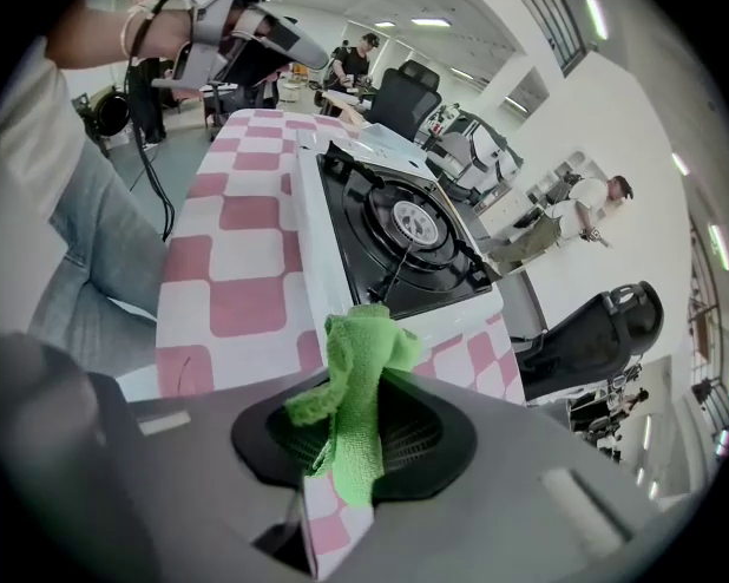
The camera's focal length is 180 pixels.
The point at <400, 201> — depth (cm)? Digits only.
21.1
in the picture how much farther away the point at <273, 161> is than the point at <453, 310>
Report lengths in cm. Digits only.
8.7
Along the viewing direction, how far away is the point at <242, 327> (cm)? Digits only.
16.2
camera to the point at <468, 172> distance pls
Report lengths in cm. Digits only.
180.3
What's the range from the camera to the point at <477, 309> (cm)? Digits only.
19.3
